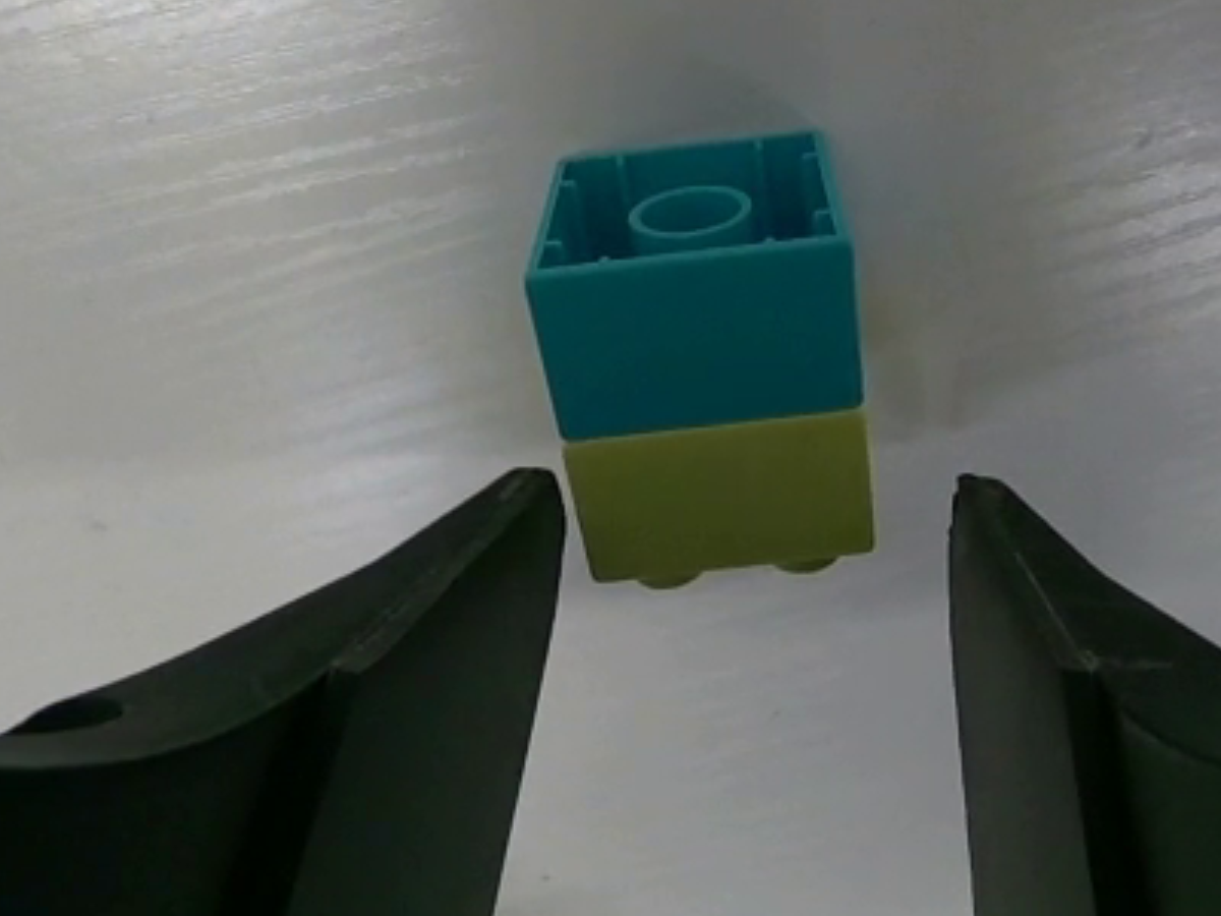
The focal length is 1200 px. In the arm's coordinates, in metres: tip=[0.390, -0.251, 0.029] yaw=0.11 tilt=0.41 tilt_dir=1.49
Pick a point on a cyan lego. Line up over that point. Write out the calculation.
Cyan lego: at (691, 282)
Going straight down, the gripper lands at: (732, 502)
Gap right in the image: about -0.004 m
Gap up in the image: about 0.038 m
Image right, in the arm's axes = (cos(yaw), sin(yaw)) = (cos(0.11), sin(0.11)) = (0.994, 0.110)
Image up, in the arm's axes = (-sin(yaw), cos(yaw)) = (-0.110, 0.994)
Move = gap right * image right + gap up * image up = -0.004 * (0.994, 0.110) + 0.038 * (-0.110, 0.994) = (-0.008, 0.037) m
New position = tip + move = (0.390, -0.251) + (-0.008, 0.037) = (0.382, -0.214) m
Length of the move = sqrt((-0.008)^2 + 0.037^2) = 0.038 m
Lined up before the move (within 0.02 m)? 0.038 >= 0.02, so no
